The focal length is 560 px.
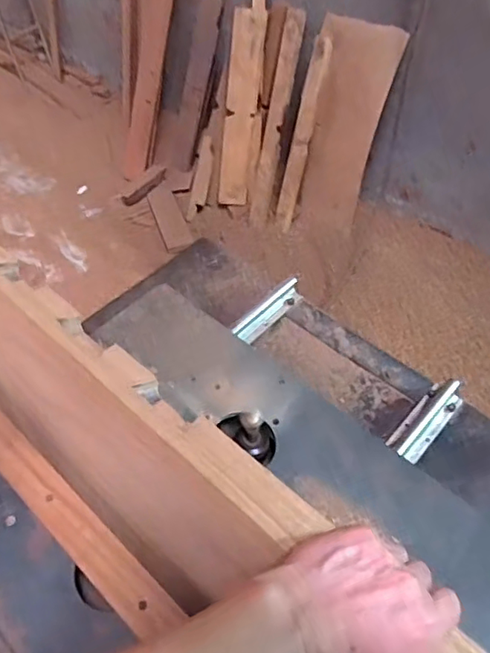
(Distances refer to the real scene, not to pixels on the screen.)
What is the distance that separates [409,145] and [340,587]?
1.573 metres

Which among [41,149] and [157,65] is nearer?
[157,65]

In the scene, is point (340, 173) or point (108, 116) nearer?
point (340, 173)

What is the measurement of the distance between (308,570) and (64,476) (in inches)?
11.97

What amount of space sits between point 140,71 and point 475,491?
1881mm

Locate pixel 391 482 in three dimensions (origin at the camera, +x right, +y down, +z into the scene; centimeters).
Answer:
(15.6, 16.5, 59.7)

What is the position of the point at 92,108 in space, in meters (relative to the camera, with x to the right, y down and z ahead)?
(-0.657, -0.941, 2.371)

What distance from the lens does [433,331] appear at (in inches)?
65.46

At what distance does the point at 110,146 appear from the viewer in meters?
2.237

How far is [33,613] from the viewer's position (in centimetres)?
51.7

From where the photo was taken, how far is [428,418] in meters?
0.683

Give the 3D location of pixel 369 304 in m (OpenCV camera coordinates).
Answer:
(0.386, -0.068, 1.735)

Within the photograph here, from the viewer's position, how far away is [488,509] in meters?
0.629

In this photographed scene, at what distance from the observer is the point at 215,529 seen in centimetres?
43.2

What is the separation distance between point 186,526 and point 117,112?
7.185ft

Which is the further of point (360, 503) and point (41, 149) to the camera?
point (41, 149)

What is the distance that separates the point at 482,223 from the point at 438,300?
0.285 meters

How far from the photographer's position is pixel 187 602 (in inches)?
19.23

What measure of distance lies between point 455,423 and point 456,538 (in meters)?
0.149

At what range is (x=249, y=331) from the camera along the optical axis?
0.786 meters

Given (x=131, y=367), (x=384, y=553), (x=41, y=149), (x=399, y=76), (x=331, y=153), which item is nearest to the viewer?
(x=384, y=553)

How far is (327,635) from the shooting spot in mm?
329

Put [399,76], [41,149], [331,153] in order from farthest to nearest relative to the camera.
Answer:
[41,149], [331,153], [399,76]
